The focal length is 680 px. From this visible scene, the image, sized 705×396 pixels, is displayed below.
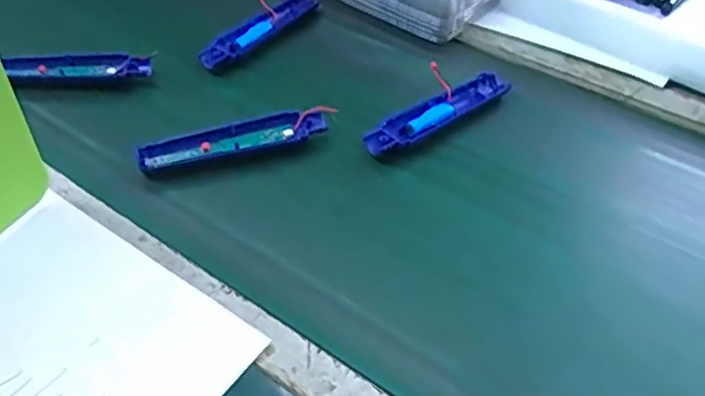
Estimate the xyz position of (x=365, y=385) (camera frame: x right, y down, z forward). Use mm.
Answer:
(8, 126, 454)

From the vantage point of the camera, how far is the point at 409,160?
615 millimetres

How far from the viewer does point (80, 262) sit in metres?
0.515

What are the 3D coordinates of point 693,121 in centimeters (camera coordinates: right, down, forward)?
(32.6, -7.4, 66.6)

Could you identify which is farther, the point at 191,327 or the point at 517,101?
the point at 517,101

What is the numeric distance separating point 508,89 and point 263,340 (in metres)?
0.369

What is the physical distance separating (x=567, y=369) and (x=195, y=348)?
0.921 ft

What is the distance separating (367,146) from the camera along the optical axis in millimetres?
612

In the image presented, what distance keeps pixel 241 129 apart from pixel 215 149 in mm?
30

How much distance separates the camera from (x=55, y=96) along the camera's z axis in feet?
2.166

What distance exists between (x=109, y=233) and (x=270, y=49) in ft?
0.982

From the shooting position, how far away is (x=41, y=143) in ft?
2.114

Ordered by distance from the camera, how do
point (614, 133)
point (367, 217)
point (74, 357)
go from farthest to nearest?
point (614, 133)
point (367, 217)
point (74, 357)

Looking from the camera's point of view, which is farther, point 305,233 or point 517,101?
point 517,101

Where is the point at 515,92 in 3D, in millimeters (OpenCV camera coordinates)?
(162, -105, 686)

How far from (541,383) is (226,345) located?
0.793ft

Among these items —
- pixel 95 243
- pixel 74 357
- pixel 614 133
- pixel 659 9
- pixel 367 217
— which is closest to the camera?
pixel 74 357

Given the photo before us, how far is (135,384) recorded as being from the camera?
1.456 ft

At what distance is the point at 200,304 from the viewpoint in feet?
1.612

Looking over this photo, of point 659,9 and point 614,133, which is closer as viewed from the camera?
point 614,133

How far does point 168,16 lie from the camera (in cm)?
122.8

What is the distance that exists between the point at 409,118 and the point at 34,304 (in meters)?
0.359

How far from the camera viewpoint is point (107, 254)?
1.707ft
